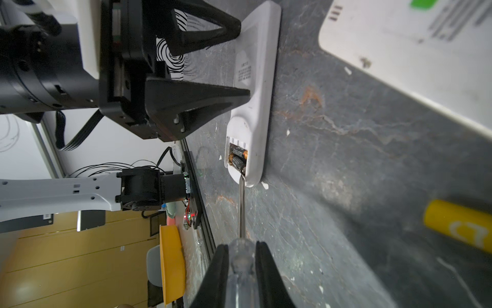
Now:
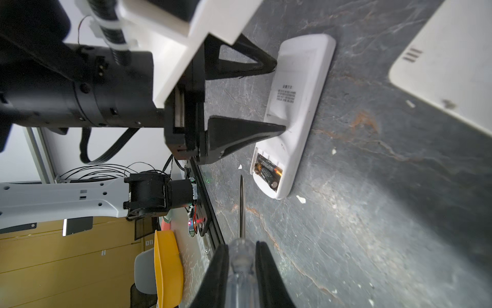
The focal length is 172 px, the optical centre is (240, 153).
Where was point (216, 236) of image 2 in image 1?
[206, 228]
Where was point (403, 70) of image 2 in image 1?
[329, 31]
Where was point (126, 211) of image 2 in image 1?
[118, 204]
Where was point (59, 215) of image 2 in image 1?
[54, 209]
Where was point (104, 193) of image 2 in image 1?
[97, 187]
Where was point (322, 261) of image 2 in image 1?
[282, 248]
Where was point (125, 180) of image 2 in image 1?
[118, 175]
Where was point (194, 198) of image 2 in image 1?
[187, 192]
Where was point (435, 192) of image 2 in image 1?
[370, 165]
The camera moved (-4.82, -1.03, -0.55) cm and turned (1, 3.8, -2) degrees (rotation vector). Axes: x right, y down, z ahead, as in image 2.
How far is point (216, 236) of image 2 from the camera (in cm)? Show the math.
Match in image 1: (206, 228)
Lens distortion: small, but non-square pixels can throw off triangulation
Estimated depth ≈ 33.7 cm
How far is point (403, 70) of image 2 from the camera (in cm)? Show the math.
Match in image 1: (329, 31)
Lens distortion: small, but non-square pixels can throw off triangulation
Estimated depth ≈ 9.1 cm
